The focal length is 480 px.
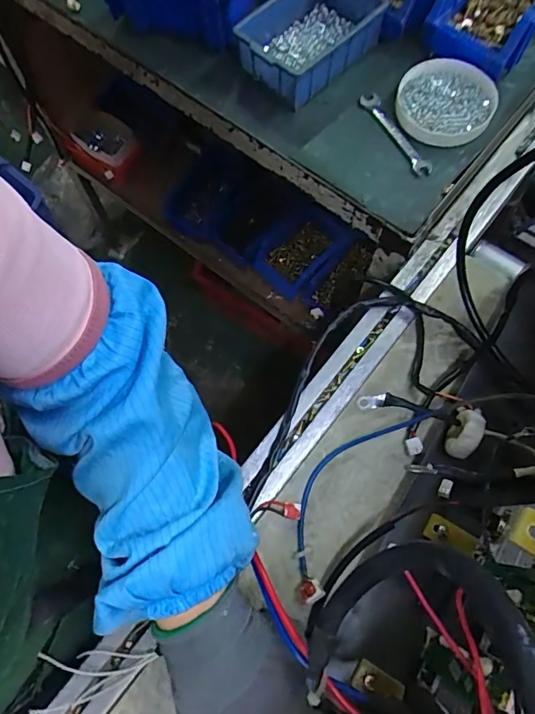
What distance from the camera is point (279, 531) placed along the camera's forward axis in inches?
16.77

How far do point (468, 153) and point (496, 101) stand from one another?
7.0 cm

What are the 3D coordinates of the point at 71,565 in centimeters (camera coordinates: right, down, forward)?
(-14.6, 15.6, 36.0)

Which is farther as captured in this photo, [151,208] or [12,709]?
[151,208]

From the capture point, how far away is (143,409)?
279 millimetres

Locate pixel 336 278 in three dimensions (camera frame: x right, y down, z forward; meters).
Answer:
(0.126, -0.144, 0.887)

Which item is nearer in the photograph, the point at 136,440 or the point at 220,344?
the point at 136,440

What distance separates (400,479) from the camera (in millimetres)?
431

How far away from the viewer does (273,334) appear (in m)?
1.17

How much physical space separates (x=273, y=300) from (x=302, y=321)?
0.239 feet

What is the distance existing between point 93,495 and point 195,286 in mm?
912

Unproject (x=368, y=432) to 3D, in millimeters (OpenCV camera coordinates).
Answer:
(93, 70, 444)

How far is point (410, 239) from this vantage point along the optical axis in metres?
0.50

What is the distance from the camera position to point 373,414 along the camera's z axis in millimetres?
454

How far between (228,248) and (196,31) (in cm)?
41.0

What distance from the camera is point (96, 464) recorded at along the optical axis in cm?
30.3

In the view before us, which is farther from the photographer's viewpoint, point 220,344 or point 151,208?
point 220,344

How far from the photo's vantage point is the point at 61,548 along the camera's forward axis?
0.35 meters

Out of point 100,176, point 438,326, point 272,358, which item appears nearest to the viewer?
point 438,326

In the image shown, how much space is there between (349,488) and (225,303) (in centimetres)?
80.6

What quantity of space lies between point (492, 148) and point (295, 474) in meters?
0.44

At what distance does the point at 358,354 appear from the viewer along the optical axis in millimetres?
486

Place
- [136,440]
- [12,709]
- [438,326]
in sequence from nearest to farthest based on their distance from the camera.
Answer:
[136,440] → [12,709] → [438,326]
